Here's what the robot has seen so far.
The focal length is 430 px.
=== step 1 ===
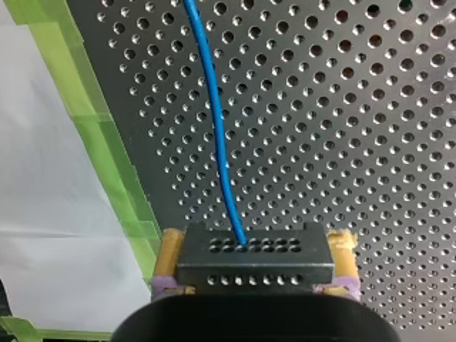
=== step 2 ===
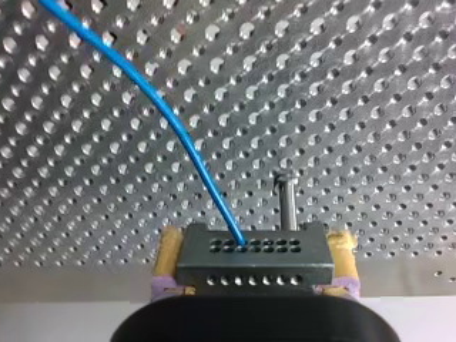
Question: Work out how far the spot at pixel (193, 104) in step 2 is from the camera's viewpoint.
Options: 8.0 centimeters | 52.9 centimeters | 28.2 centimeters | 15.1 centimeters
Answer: 28.2 centimeters

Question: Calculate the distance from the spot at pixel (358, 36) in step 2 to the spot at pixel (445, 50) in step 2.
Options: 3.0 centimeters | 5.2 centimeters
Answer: 5.2 centimeters

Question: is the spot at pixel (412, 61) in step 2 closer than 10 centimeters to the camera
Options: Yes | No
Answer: No

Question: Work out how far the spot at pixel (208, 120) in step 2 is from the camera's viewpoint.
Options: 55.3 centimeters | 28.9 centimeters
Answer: 28.9 centimeters

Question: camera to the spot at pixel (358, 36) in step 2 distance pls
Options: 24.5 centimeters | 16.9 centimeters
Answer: 24.5 centimeters

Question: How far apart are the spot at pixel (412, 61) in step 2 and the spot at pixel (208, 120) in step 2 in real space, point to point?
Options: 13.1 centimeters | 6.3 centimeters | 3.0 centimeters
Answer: 13.1 centimeters

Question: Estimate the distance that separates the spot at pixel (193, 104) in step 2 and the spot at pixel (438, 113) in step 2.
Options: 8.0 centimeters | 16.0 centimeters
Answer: 16.0 centimeters

